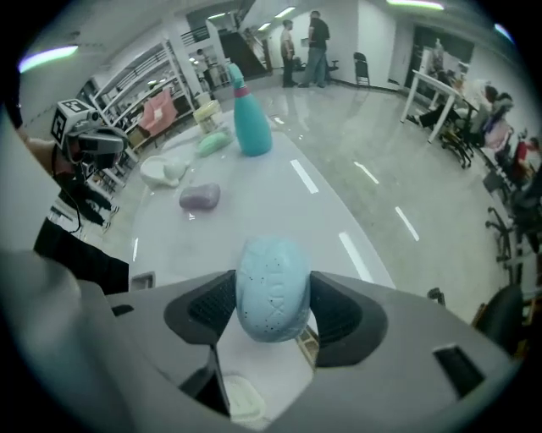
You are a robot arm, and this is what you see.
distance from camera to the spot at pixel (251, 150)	279 mm
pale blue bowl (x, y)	Pale blue bowl not found
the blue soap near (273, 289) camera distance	73 mm
